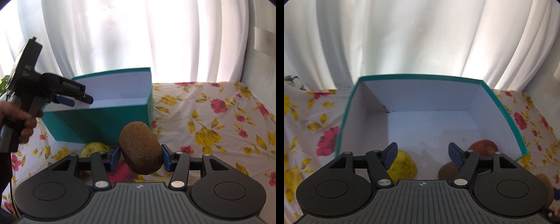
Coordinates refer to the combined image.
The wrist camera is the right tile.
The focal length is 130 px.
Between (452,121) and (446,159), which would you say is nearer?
(446,159)

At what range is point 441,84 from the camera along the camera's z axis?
0.28m

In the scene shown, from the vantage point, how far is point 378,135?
0.881ft

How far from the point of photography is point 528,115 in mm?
400

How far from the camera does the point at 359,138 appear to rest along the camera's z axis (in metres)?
0.23

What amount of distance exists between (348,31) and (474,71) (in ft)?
1.33

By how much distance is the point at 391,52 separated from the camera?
30.5 centimetres

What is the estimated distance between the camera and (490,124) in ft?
0.87

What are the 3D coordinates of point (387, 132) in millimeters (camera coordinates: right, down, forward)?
(-77, 42, 278)

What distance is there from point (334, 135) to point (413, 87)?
21.5 centimetres

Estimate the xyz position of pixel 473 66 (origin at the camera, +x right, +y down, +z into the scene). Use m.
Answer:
(0.172, -0.158, 0.386)

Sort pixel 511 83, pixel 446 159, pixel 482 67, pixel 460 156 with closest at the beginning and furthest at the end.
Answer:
1. pixel 460 156
2. pixel 446 159
3. pixel 482 67
4. pixel 511 83

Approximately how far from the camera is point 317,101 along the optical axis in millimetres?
285

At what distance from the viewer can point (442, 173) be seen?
22.0 centimetres

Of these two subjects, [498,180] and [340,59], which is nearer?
[498,180]

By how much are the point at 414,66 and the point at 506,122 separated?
11.20 inches

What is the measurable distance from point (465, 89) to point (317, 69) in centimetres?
46.7

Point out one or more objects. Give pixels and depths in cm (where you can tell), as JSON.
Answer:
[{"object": "teal box", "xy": [506, 118], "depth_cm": 21.6}, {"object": "yellow fruit", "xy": [404, 166], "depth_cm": 18.5}, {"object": "brown kiwi", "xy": [447, 172]}, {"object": "red-brown fruit", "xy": [485, 147], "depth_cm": 21.8}]
